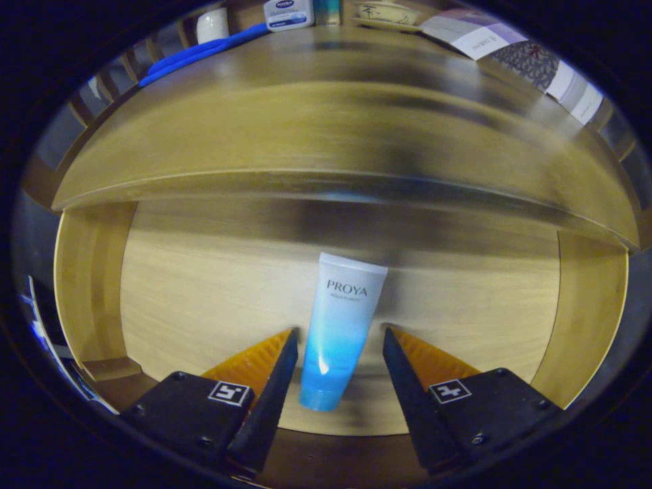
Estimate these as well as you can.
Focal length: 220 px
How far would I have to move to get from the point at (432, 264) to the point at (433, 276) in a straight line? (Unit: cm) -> approximately 1.0 centimetres
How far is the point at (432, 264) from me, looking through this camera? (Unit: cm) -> approximately 14.5 centimetres
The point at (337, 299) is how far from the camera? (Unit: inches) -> approximately 4.3 inches
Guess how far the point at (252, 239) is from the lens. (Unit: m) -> approximately 0.158 metres
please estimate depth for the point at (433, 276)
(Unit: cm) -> approximately 14.5 centimetres
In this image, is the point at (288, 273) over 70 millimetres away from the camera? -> yes
